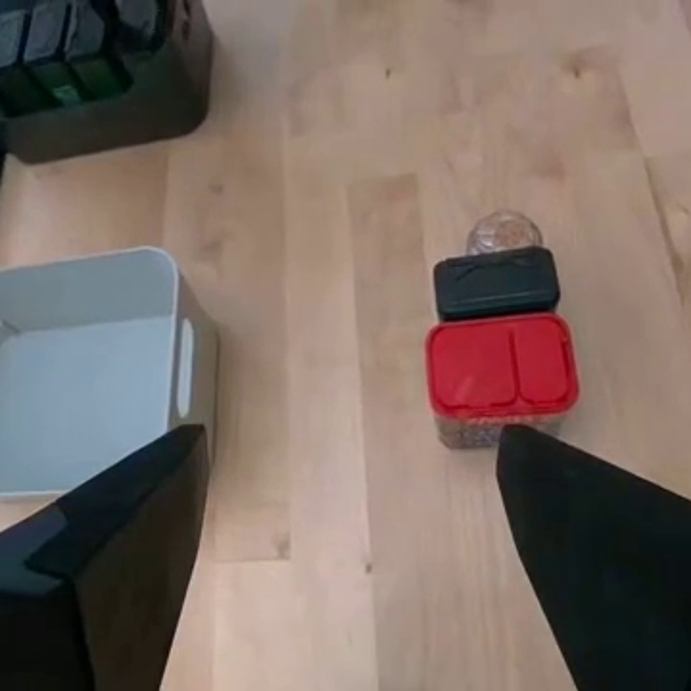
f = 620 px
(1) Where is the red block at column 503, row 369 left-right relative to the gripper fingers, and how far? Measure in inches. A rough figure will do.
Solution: For the red block at column 503, row 369: 3 inches right.
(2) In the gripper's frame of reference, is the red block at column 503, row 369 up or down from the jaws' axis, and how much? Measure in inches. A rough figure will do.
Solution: Go 2 inches down.
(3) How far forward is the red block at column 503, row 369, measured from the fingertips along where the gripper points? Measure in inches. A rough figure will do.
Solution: Around 7 inches to go.
